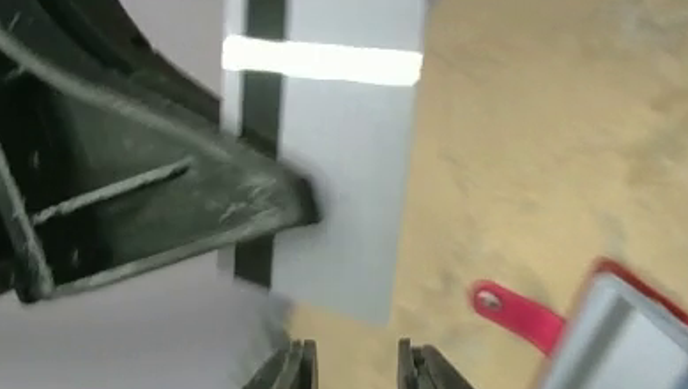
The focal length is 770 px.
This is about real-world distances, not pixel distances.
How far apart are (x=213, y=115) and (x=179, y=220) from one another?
0.098ft

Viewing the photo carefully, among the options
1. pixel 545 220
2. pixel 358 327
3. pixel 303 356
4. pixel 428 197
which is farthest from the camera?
pixel 358 327

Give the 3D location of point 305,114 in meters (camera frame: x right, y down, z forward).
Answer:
(-0.010, -0.020, 0.191)

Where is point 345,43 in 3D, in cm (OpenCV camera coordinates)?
(0.1, -3.6, 18.2)

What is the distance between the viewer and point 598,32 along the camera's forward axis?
16.64 inches

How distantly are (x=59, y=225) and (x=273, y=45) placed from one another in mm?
81

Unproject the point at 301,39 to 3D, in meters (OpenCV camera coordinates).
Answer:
(-0.010, -0.037, 0.186)

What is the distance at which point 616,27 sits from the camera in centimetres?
41.0

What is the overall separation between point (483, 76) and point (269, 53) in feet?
1.135

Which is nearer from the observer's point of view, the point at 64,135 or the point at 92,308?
the point at 64,135

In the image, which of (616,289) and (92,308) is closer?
(616,289)

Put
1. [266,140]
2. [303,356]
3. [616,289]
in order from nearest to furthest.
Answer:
[303,356] → [266,140] → [616,289]

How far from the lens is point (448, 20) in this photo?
0.573 m

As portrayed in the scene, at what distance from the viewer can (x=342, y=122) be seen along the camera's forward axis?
188 millimetres

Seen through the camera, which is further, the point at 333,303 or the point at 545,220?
the point at 545,220

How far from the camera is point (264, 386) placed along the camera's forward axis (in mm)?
113

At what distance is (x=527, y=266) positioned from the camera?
430 mm

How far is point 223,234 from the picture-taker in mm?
201

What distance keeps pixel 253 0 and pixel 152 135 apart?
0.152 feet

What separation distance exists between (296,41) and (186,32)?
431 mm

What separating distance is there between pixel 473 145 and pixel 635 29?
0.140 metres

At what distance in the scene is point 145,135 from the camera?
207 millimetres

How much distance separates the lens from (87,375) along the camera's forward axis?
2.352 ft
